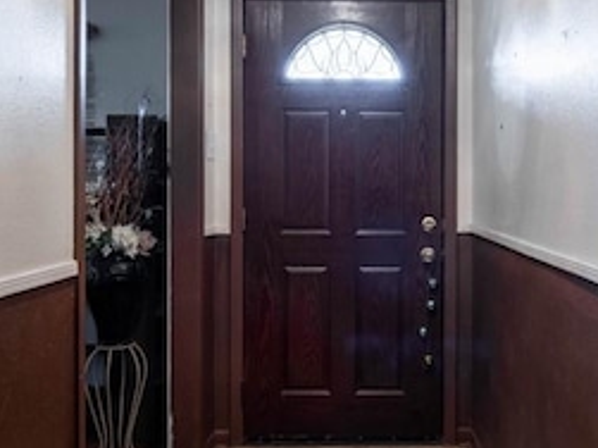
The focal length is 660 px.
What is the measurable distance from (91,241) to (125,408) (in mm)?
752

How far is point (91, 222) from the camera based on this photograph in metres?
2.55

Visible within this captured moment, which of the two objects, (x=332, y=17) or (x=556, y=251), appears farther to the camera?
(x=332, y=17)

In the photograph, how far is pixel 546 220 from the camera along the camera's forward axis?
1.64 meters

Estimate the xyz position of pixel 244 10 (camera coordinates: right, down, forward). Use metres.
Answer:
(-0.22, -0.95, 2.93)

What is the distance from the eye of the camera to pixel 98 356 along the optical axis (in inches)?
108

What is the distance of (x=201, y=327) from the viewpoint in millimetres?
2802

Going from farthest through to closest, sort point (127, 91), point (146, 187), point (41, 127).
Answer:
point (127, 91)
point (146, 187)
point (41, 127)

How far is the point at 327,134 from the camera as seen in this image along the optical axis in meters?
2.92

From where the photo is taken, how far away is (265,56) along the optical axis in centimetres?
293

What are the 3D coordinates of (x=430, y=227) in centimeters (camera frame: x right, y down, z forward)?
(59, 1, 288)

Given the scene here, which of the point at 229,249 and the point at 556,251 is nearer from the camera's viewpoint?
the point at 556,251

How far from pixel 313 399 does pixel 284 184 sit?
97cm

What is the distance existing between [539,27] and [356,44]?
4.33ft

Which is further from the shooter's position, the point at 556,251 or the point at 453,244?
the point at 453,244

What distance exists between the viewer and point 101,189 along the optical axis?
8.74ft

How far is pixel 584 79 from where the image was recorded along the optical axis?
1.33m

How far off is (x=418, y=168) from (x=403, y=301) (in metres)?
0.60

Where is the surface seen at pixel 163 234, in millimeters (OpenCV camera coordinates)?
(-545, 39, 2853)

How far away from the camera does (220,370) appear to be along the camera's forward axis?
3.00 m

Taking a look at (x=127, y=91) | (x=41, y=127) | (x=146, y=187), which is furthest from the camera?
(x=127, y=91)

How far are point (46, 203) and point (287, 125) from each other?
1593 millimetres

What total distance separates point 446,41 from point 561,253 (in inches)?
63.2
